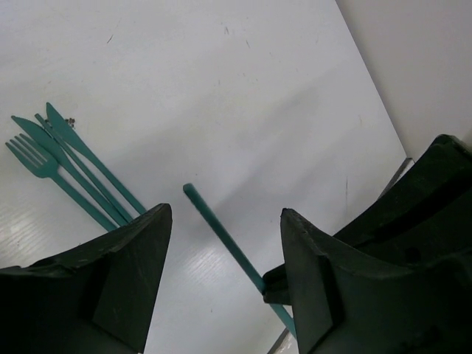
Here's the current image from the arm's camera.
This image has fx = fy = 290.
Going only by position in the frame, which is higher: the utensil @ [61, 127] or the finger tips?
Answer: the utensil @ [61, 127]
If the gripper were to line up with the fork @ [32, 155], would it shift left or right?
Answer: left
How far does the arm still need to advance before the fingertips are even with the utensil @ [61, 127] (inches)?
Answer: 5.6 in
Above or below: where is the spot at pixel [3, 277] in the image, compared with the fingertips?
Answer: below
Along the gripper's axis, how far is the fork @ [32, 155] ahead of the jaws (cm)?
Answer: 10.8 cm
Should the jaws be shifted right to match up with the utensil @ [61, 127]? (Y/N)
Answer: N
